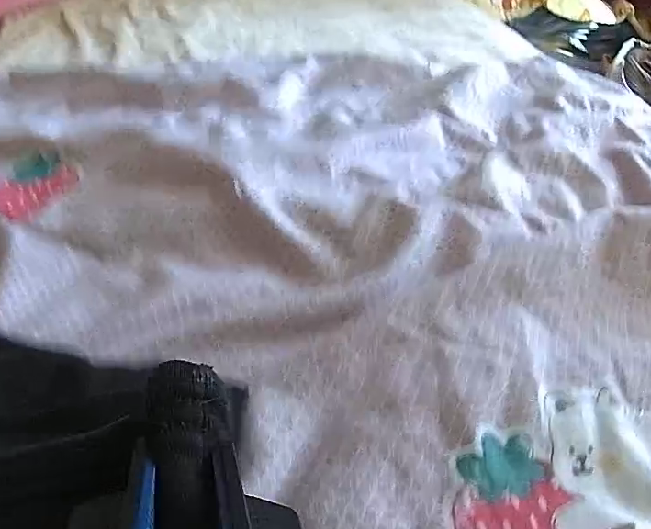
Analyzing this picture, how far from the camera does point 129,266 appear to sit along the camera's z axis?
0.239 m

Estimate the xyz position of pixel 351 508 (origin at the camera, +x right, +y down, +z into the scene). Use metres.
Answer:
(0.010, 0.073, 0.161)

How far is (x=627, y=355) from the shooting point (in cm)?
21.6

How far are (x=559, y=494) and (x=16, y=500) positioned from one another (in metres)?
0.171

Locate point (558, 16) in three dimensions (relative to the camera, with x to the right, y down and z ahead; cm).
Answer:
(63.1, -63.1, 126.9)

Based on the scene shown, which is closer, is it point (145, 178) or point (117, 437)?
point (117, 437)

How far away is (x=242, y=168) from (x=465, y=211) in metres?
0.111

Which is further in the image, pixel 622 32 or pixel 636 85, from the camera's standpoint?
pixel 622 32

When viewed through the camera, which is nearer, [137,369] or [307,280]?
[137,369]

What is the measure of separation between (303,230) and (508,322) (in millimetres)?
100

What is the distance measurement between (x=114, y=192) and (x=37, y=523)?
0.188 m

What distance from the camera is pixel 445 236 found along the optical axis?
257 millimetres

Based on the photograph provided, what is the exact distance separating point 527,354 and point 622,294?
2.87 inches

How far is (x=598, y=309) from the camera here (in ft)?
0.763

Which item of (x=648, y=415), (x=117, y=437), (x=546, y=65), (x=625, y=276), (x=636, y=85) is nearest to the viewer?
(x=117, y=437)

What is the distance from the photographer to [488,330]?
216 mm

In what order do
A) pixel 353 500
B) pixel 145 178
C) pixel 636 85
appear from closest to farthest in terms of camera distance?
pixel 353 500
pixel 145 178
pixel 636 85

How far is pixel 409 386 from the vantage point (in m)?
0.196

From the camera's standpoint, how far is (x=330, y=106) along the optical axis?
0.396 m

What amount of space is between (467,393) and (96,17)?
0.748 m

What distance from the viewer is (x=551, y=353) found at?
212 mm

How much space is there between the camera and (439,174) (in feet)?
1.027

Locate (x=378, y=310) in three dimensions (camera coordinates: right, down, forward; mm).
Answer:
(21, 18, 221)
